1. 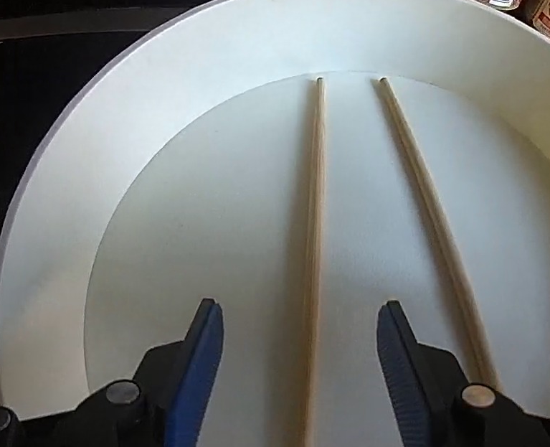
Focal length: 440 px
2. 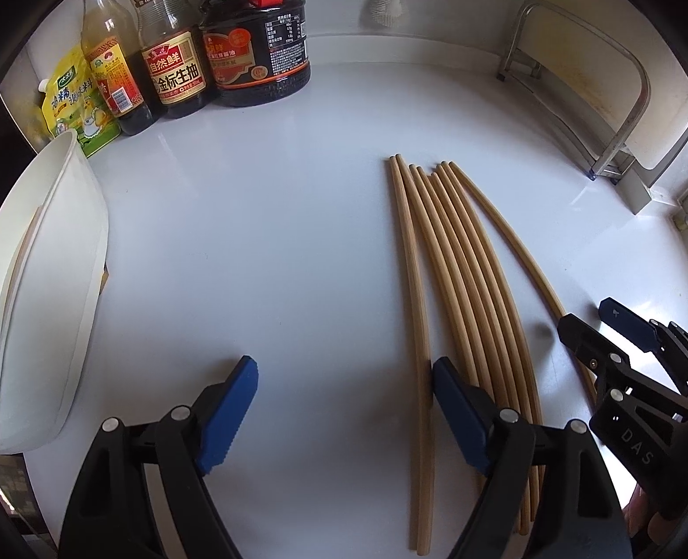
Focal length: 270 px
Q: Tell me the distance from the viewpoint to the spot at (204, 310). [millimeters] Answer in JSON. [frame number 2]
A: {"estimate_mm": 129}
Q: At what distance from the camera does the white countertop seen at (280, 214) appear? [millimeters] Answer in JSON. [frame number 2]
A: {"estimate_mm": 153}
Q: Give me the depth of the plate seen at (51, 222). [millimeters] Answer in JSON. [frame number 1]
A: {"estimate_mm": 147}
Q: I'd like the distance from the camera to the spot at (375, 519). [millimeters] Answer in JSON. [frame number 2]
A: {"estimate_mm": 87}
